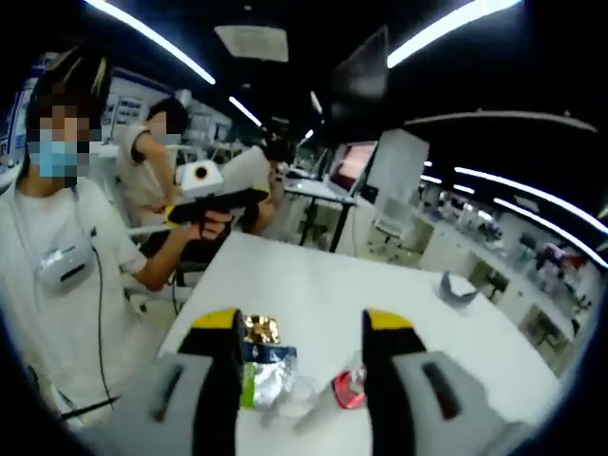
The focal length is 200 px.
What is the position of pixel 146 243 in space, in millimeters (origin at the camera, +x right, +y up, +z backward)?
(-667, -77, -661)

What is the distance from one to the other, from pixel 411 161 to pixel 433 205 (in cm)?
135.3

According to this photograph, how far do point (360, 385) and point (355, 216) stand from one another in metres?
1.984

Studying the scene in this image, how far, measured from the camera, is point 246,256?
511mm

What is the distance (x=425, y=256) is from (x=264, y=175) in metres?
2.496

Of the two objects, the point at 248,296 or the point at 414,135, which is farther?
the point at 414,135

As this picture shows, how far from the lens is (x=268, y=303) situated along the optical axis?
37.4 cm

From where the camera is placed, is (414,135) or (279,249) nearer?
(279,249)

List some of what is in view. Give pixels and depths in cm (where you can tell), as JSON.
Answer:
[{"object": "white table", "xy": [313, 285], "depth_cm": 47.9}, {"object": "red-capped bottle", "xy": [348, 389], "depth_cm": 11.5}, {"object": "clear jar", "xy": [297, 391]}, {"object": "small gold packet", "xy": [257, 329], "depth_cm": 29.9}]

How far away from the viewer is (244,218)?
5.220 feet

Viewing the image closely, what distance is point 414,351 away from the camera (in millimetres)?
61

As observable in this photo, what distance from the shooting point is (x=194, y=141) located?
478.4 cm

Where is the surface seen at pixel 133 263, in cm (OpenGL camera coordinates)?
(-46.2, -10.4, -39.2)

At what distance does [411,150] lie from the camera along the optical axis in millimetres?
4137

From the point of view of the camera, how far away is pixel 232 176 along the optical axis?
1.558m

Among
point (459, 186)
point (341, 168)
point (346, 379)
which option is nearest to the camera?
point (346, 379)

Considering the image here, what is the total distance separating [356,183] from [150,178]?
2.844 ft

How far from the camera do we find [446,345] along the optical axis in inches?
13.07
